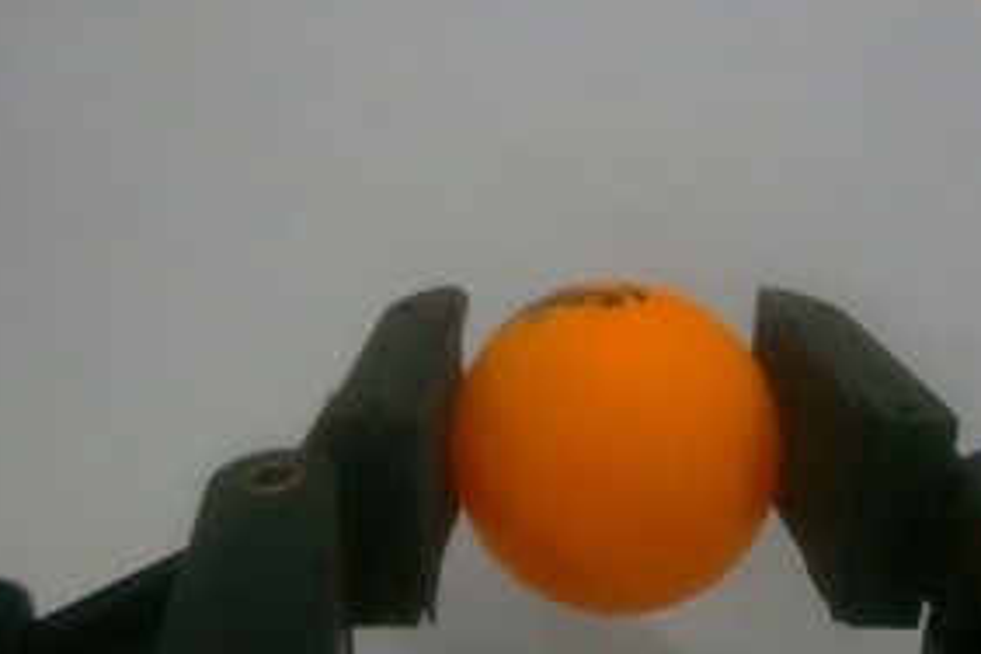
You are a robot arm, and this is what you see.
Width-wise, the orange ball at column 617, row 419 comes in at 3.4 cm.
